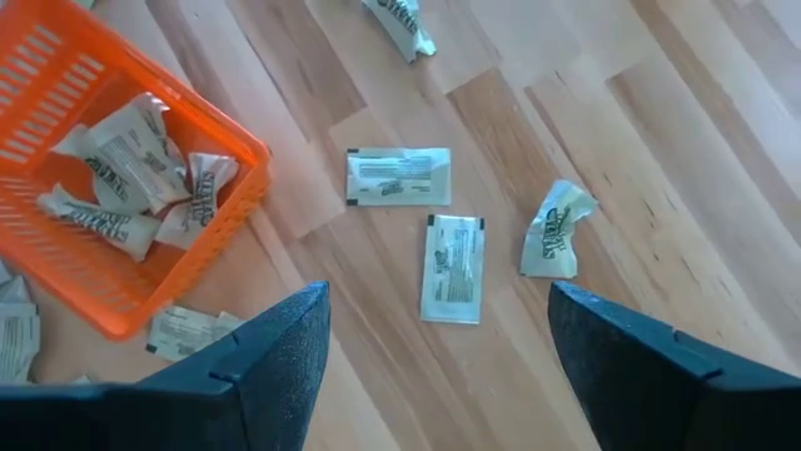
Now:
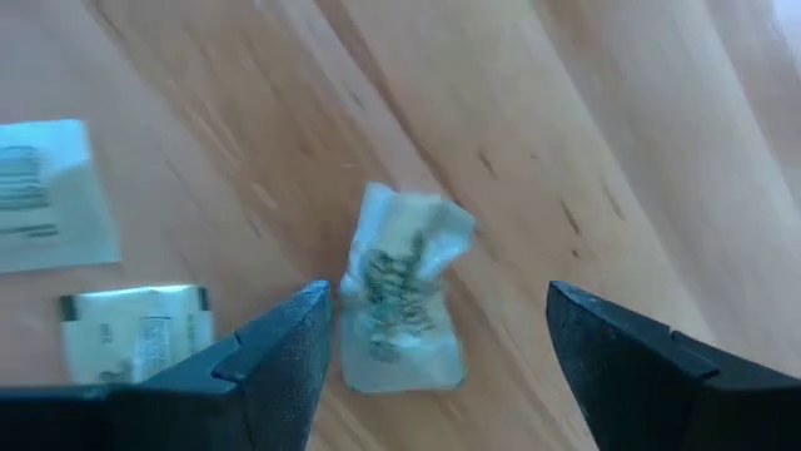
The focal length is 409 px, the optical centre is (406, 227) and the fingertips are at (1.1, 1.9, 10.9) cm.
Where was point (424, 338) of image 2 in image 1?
[563, 253]
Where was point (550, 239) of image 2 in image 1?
[638, 216]
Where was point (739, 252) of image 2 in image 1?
[750, 236]
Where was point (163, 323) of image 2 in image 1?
[464, 233]
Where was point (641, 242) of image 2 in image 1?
[689, 223]
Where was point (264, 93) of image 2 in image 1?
[515, 145]
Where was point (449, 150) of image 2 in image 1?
[590, 172]
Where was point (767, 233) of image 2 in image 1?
[767, 228]
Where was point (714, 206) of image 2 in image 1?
[730, 209]
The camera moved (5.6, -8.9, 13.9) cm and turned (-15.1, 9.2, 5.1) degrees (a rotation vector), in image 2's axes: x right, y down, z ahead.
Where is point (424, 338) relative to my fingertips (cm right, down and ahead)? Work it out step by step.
Same point in image 1: (563, 253)
Lens distortion: small
Corrected for the turn = (563, 253) rotated by (15.1, -9.2, -5.1) degrees = (491, 134)
Parallax in y = 134 - 338 = -204 px
Pixels from centre = 134 - 227 = -93 px
Depth = (focal length × move down - pixels from centre × move ahead) / parallax = (409 × (-8.9) - (-93) × 13.9) / (-204) = (-3640.1 - (-1292.7)) / (-204) = -2347.4 / (-204) = 11.5 cm
Right of the camera = (x - centre x) × depth / focal length = (424 - 406) × 11.5 / 409 = 0.5 cm
Down from the camera = (y - centre y) × depth / focal length = (338 - 227) × 11.5 / 409 = 3.1 cm
From the fingertips = (right, down, depth) - fingertips = (0.5, 3.1, 11.5) - (1.1, 1.9, 10.9) = (-0.6, 1.2, 0.6) cm
Between the fingers? maybe
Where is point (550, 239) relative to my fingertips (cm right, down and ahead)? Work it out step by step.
Same point in image 1: (638, 216)
Lens distortion: small
Corrected for the turn = (638, 216) rotated by (15.1, -9.2, -5.1) degrees = (560, 92)
Parallax in y = 92 - 239 = -147 px
Pixels from centre = 92 - 227 = -135 px
Depth = (focal length × move down - pixels from centre × move ahead) / parallax = (409 × (-8.9) - (-135) × 13.9) / (-147) = (-3640.1 - (-1876.5)) / (-147) = -1763.6 / (-147) = 12.0 cm
Right of the camera = (x - centre x) × depth / focal length = (550 - 406) × 12.0 / 409 = 4.2 cm
Down from the camera = (y - centre y) × depth / focal length = (239 - 227) × 12.0 / 409 = 0.4 cm
From the fingertips = (right, down, depth) - fingertips = (4.2, 0.4, 12.0) - (1.1, 1.9, 10.9) = (3.1, -1.5, 1.1) cm
Between the fingers? no
